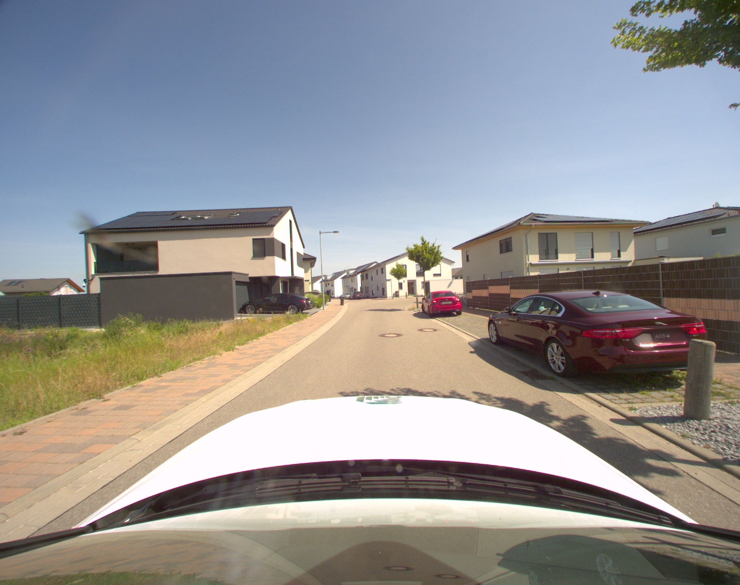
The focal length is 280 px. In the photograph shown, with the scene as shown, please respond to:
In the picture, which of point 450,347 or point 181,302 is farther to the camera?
point 181,302

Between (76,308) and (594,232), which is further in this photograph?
(594,232)

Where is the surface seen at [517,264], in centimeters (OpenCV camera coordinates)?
(1119, -208, 2183)

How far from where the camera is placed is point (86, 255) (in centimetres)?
1995

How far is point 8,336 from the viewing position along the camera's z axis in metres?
15.8

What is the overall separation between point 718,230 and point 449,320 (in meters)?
27.8

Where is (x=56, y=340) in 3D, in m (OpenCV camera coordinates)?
(-17.12, 2.64, 14.87)

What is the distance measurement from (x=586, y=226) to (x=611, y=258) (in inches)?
133

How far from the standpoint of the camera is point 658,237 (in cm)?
2747

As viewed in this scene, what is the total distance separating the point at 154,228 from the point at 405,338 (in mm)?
21463

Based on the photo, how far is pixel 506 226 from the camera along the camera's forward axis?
2418 centimetres

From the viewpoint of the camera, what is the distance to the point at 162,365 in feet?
18.4

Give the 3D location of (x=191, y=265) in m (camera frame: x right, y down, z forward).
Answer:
(-13.40, -1.84, 20.17)

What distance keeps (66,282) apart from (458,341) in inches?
3930

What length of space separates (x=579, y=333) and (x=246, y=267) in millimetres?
20540

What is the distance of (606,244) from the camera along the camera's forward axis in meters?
22.0

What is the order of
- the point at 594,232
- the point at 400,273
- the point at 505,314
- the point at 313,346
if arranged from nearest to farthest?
the point at 505,314 → the point at 313,346 → the point at 594,232 → the point at 400,273

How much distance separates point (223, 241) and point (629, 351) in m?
22.5

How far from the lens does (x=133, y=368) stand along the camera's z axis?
16.9 ft

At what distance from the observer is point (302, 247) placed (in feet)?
98.1

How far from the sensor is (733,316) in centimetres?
521

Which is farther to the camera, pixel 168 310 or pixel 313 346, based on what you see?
pixel 168 310

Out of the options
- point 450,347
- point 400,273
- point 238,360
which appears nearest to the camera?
point 238,360
